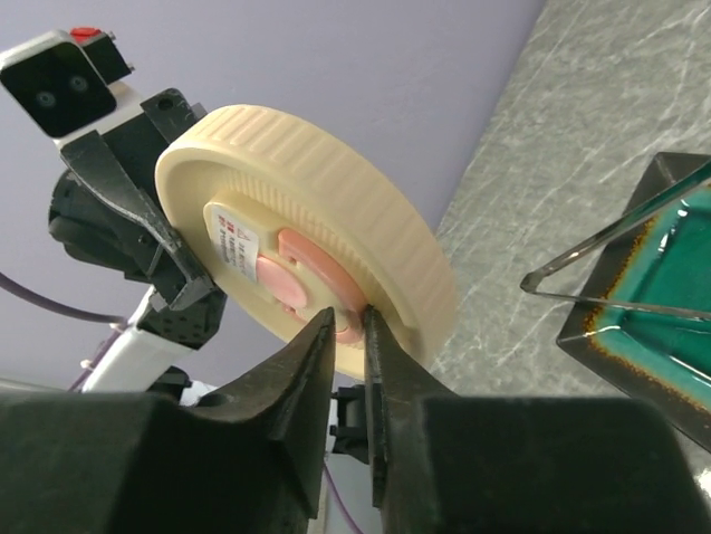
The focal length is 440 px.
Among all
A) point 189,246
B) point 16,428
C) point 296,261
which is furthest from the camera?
point 189,246

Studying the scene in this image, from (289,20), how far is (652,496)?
77.4 cm

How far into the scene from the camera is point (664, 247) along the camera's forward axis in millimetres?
381

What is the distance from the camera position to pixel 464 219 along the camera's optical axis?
731 mm

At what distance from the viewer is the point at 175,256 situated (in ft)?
0.54

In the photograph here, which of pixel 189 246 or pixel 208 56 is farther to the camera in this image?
pixel 208 56

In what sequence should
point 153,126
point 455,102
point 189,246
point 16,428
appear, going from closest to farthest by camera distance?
point 16,428
point 189,246
point 153,126
point 455,102

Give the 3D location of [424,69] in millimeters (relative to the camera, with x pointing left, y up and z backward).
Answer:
(-118, 337, -744)

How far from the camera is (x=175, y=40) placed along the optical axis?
659mm

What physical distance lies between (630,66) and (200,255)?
0.55 meters

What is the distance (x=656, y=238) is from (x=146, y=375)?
0.50 m

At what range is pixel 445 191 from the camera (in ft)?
2.69

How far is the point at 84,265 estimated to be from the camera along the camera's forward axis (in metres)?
0.74

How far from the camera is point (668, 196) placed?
352 mm

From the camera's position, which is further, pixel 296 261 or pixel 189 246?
pixel 189 246

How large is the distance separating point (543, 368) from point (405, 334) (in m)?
0.41

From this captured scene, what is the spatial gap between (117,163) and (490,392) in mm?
479

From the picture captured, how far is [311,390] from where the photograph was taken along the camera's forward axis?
0.310ft

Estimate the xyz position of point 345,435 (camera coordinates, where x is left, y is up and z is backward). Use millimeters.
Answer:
(12, -205, -538)

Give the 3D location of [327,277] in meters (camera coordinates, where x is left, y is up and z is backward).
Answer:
(0.009, -0.003, -0.136)

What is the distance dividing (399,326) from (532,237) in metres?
0.48

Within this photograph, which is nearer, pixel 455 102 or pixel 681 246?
pixel 681 246

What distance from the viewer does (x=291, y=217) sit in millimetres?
135
